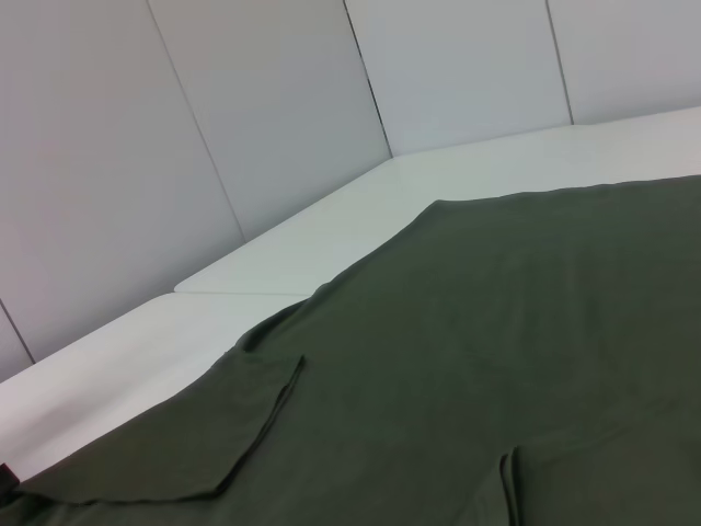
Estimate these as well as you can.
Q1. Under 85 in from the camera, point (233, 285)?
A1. Yes.

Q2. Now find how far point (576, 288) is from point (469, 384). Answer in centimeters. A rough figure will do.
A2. 15 cm.

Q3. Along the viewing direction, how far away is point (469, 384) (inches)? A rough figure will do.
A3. 18 in.

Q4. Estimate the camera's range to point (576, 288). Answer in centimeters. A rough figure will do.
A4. 55 cm.

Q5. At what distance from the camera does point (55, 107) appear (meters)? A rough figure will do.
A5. 0.95 m.

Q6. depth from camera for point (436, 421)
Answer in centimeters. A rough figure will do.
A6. 44 cm.

